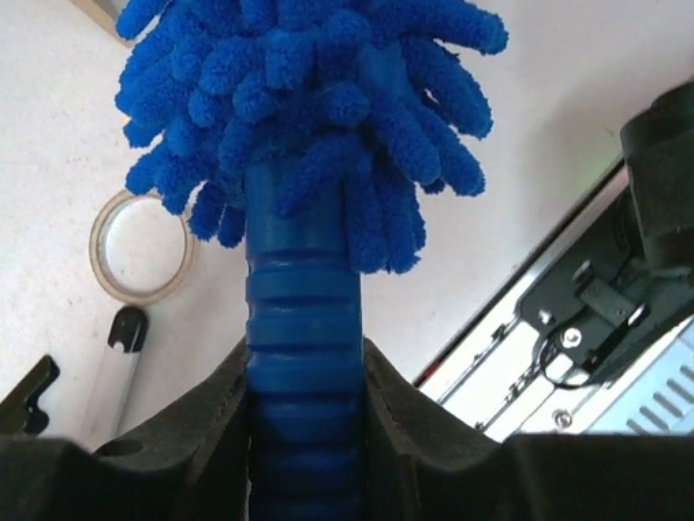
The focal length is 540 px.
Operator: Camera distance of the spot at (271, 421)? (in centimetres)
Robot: 10.6 centimetres, roughly.
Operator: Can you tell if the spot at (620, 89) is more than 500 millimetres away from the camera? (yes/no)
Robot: no
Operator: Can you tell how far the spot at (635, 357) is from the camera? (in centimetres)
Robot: I'd say 32.4 centimetres.
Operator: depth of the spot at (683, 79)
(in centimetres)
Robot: About 34.6 centimetres from the camera.
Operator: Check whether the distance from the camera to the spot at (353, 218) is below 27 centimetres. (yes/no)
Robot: yes
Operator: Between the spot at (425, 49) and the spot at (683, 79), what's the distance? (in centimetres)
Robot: Best guess: 31.2 centimetres.
